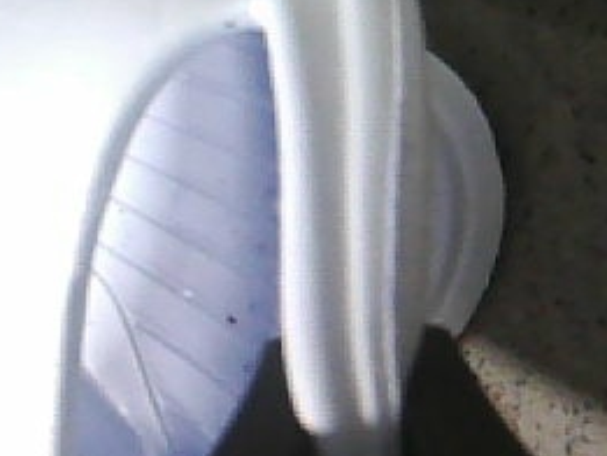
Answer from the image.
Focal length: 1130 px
Q: Pick the nearer of point (261,431) and point (501,294).
A: point (261,431)
Q: Estimate depth: point (463,261). (in inches) Leave out the unit.
A: 9.4
Q: Give me the range from the camera to point (191,426). (in inches) Leave out the unit.
A: 6.7
Q: What depth would a depth sensor at the camera report for point (103,136), in inches? Leave out the unit.
A: 5.4
Q: How long would a straight line from point (103,136) to point (89,236) be, in inches? Leave out the unit.
A: 0.5
Q: Quick one: point (503,191) or point (89,236), which is farther out from the camera?
A: point (503,191)
Q: Give me the direct distance from point (463,261) to point (503,191). (in inches) Leave out the unit.
A: 0.7
